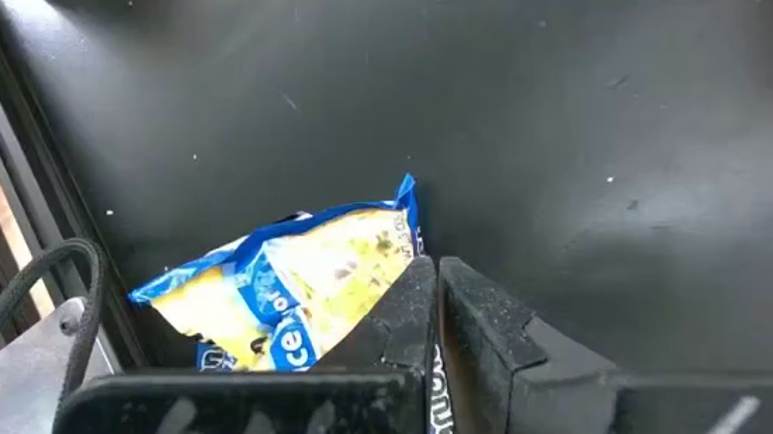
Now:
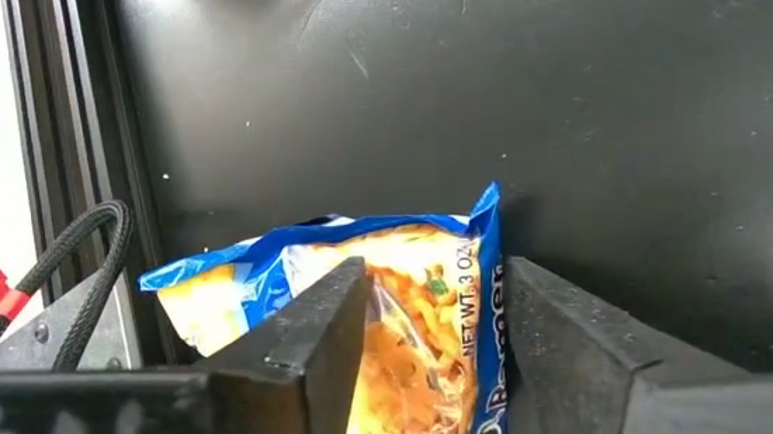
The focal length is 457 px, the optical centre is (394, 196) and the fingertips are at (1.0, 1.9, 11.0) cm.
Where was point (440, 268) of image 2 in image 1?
[385, 232]
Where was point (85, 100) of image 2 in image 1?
[11, 158]
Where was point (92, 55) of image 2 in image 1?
[8, 114]
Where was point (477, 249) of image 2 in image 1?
[406, 216]
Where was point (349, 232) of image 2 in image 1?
[314, 222]
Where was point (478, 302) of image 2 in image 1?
[412, 249]
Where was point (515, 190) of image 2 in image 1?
[419, 178]
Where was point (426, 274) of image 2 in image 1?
[377, 238]
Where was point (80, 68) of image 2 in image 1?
[0, 129]
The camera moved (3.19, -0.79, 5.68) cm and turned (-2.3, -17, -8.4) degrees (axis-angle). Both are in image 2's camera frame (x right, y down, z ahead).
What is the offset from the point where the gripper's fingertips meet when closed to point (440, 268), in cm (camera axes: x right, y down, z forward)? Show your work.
Same point in image 1: (385, 232)
Lens distortion: small
With the camera's turn undone = (385, 232) rotated by (2.3, 17, 8.4) degrees = (519, 223)
Shift in x = 519 - 440 = 79 px
Pixels from centre = 519 - 394 = 125 px
Depth = (focal length * move right - pixels from centre * move ahead) / shift = (457 * 3.19 - 125 * 5.68) / 79 = (1457.83 - 710) / 79 = 747.83 / 79 = 9.5 cm
Right of the camera = (x - centre x) * depth / focal length = (440 - 394) * 9.5 / 457 = 1.0 cm
Down from the camera = (y - centre y) * depth / focal length = (268 - 196) * 9.5 / 457 = 1.5 cm
Offset = (right, down, depth) - fingertips = (1.0, 1.5, 9.5) - (1.0, 1.9, 11.0) = (0.0, -0.4, -1.5) cm
If I closed now, would that point be between the fingertips? yes
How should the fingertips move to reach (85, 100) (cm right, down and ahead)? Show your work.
Same point in image 1: (11, 158)
Lens distortion: small
With the camera's turn undone = (11, 158) rotated by (2.3, 17, 8.4) degrees = (207, 110)
Shift in x = 207 - 85 = 122 px
Pixels from centre = 207 - 394 = -187 px
Depth = (focal length * move right - pixels from centre * move ahead) / shift = (457 * 3.19 - (-187) * 5.68) / 122 = (1457.83 - (-1062.16)) / 122 = 2519.99 / 122 = 20.7 cm
Right of the camera ≈ -14.2 cm
Down from the camera ≈ -4.4 cm
Offset = (right, down, depth) - fingertips = (-14.2, -4.4, 20.7) - (1.0, 1.9, 11.0) = (-15.2, -6.3, 9.7) cm
If I closed now, would that point be between the fingertips? no
